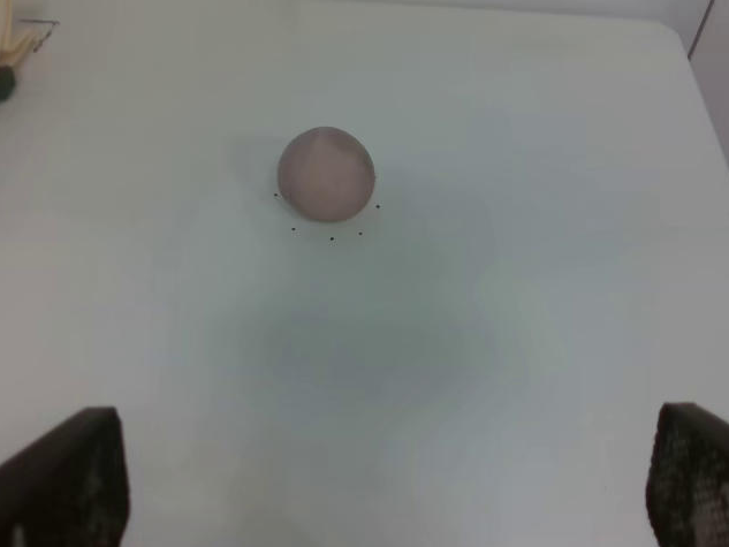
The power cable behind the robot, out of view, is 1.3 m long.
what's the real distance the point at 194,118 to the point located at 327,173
179 millimeters
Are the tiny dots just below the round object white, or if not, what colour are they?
Black
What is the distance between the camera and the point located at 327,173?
454 millimeters
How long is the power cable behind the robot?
1.3 m
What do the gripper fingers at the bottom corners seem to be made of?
They seem to be made of rubber or plastic.
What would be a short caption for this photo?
Round pinkish-brown object on a pale surface
